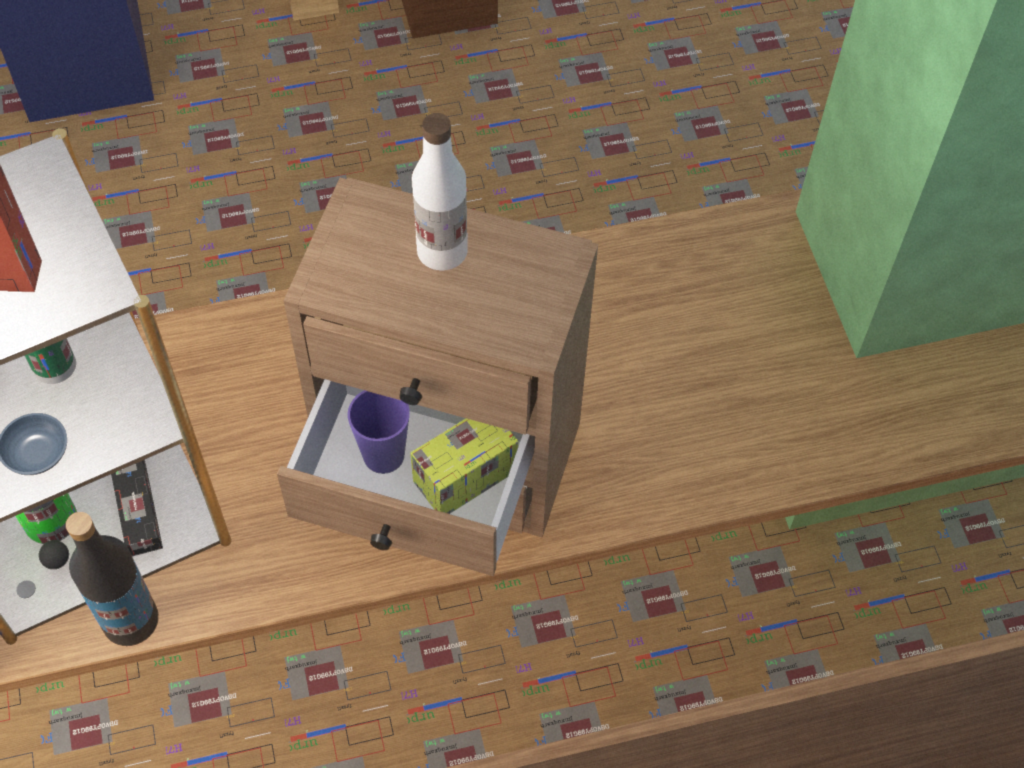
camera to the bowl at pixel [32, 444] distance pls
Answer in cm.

187 cm

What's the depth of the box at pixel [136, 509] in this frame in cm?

212 cm

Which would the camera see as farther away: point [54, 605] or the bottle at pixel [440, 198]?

point [54, 605]

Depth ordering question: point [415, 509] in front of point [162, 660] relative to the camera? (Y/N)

Y

